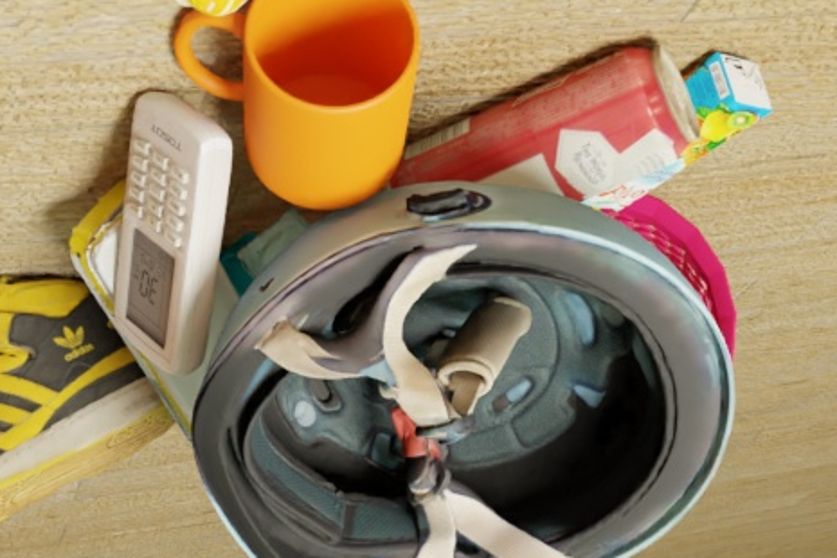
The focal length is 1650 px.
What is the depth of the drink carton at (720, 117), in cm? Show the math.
Edge pixels: (587, 199), (764, 81)
Actual size ≈ 12.2 cm
Size in the image = √((764 − 587)² + (199 − 81)²) = 213 px
Distance = focal length × actual size ÷ size in the image = 1650 × 12.2 ÷ 213 = 94.5 cm
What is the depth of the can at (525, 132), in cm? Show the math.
Edge pixels: (391, 185), (671, 61)
Actual size ≈ 16.6 cm
Size in the image = √((671 − 391)² + (185 − 61)²) = 306 px
Distance = focal length × actual size ÷ size in the image = 1650 × 16.6 ÷ 306 = 89.5 cm
